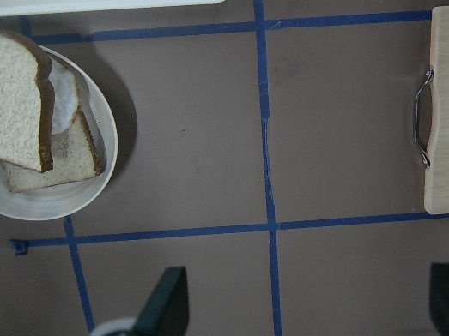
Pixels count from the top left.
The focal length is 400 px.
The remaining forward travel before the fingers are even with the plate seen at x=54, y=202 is 28.9 cm.
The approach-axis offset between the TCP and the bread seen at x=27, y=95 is 23.0 cm.
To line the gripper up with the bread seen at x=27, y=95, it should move 25.1 cm left and 6.6 cm up.
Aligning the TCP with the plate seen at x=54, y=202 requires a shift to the left.
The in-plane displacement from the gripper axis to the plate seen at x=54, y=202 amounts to 26.6 cm left and 5.7 cm down.
